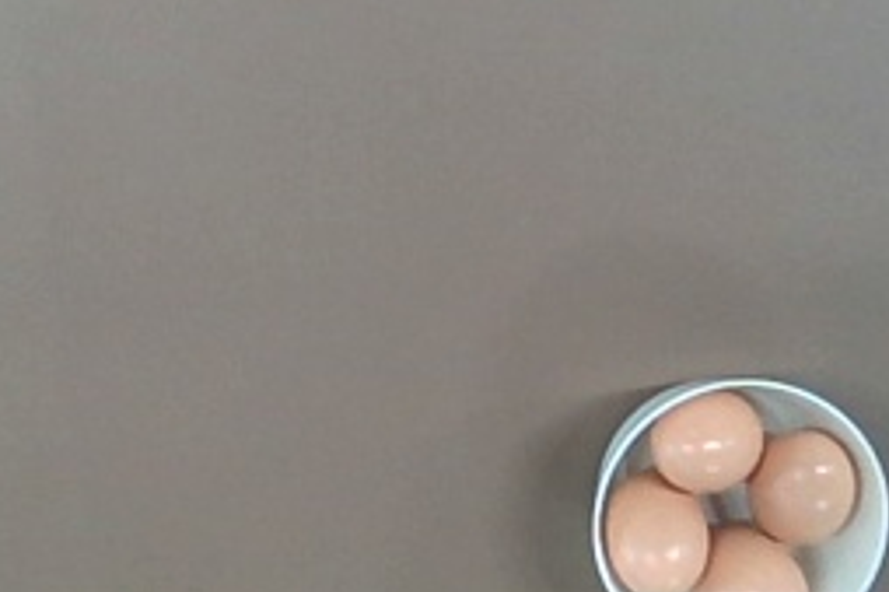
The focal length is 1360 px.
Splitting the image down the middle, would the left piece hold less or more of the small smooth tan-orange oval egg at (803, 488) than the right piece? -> less
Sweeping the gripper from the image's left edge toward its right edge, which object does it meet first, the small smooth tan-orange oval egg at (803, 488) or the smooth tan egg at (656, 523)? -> the smooth tan egg
